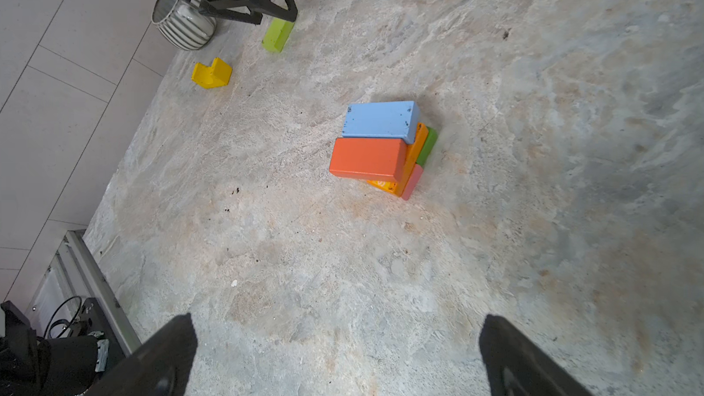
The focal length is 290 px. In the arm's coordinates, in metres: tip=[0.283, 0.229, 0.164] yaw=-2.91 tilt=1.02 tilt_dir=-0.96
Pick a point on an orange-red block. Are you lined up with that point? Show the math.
Orange-red block: pixel (366, 158)
Where the gripper would land, going straight down: (440, 323)
Error right in the image ~ -0.031 m
Error up in the image ~ 0.110 m
Image right, in the arm's axes = (cos(yaw), sin(yaw)) = (cos(-2.91), sin(-2.91)) = (-0.973, -0.230)
Image up, in the arm's axes = (-sin(yaw), cos(yaw)) = (0.230, -0.973)
Move = error right * image right + error up * image up = -0.031 * (-0.973, -0.230) + 0.110 * (0.230, -0.973) = (0.055, -0.100) m
New position = tip + move = (0.283, 0.229) + (0.055, -0.100) = (0.338, 0.129) m
Distance to move = sqrt(0.055**2 + (-0.100)**2) = 0.114 m
Lined up (within 0.02 m)? 0.114 >= 0.02, so no
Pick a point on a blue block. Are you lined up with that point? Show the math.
Blue block: pixel (372, 120)
Where the gripper would land, going straight down: (440, 323)
Error right in the image ~ -0.022 m
Error up in the image ~ 0.141 m
Image right, in the arm's axes = (cos(yaw), sin(yaw)) = (cos(-2.91), sin(-2.91)) = (-0.973, -0.230)
Image up, in the arm's axes = (-sin(yaw), cos(yaw)) = (0.230, -0.973)
Move = error right * image right + error up * image up = -0.022 * (-0.973, -0.230) + 0.141 * (0.230, -0.973) = (0.054, -0.132) m
New position = tip + move = (0.283, 0.229) + (0.054, -0.132) = (0.337, 0.097) m
Distance to move = sqrt(0.054**2 + (-0.132)**2) = 0.143 m
Lined up (within 0.02 m)? 0.143 >= 0.02, so no
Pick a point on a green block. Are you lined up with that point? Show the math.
Green block: pixel (433, 132)
Where the gripper would land, going straight down: (440, 323)
Error right in the image ~ 0.018 m (measured in the arm's xy plane; from this camera angle, the point appears left of the landing spot)
Error up in the image ~ 0.134 m
Image right, in the arm's axes = (cos(yaw), sin(yaw)) = (cos(-2.91), sin(-2.91)) = (-0.973, -0.230)
Image up, in the arm's axes = (-sin(yaw), cos(yaw)) = (0.230, -0.973)
Move = error right * image right + error up * image up = 0.018 * (-0.973, -0.230) + 0.134 * (0.230, -0.973) = (0.013, -0.135) m
New position = tip + move = (0.283, 0.229) + (0.013, -0.135) = (0.296, 0.094) m
Distance to move = sqrt(0.013**2 + (-0.135)**2) = 0.136 m
Lined up (within 0.02 m)? 0.136 >= 0.02, so no
